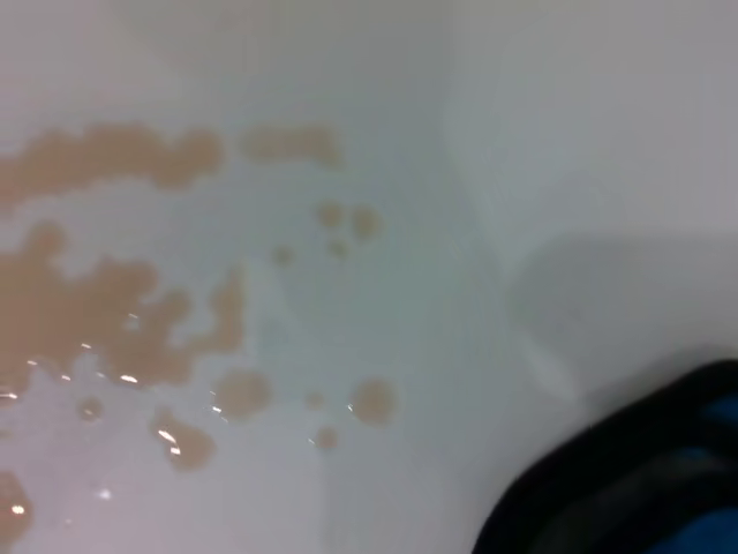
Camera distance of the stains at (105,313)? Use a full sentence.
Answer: The range from the camera to the stains at (105,313) is 195 mm.
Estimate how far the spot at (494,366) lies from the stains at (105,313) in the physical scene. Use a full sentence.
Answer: The actual distance between the stains at (105,313) and the spot at (494,366) is close to 111 mm.
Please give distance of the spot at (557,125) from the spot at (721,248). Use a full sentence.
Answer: Going straight from the spot at (557,125) to the spot at (721,248) covers 62 mm.
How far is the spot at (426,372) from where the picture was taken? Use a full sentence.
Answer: The distance between the lens and the spot at (426,372) is 202 mm.
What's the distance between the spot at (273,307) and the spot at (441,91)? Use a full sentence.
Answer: The spot at (441,91) lies at a distance from the spot at (273,307) of about 81 mm.
